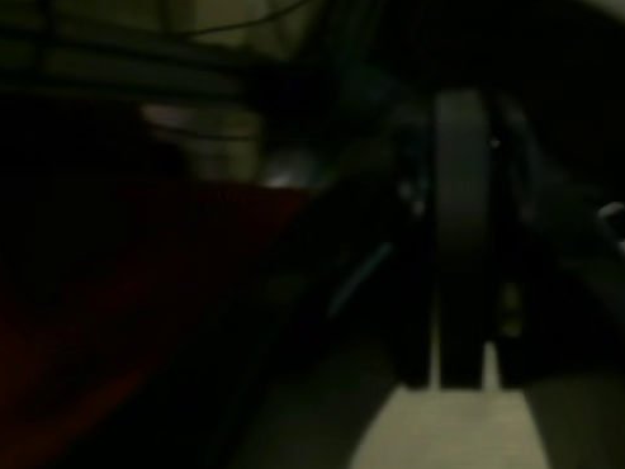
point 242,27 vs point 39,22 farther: point 242,27
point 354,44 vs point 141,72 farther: point 354,44
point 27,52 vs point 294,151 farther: point 294,151
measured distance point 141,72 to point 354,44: 368 mm
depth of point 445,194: 96 mm
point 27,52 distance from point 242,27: 536 mm
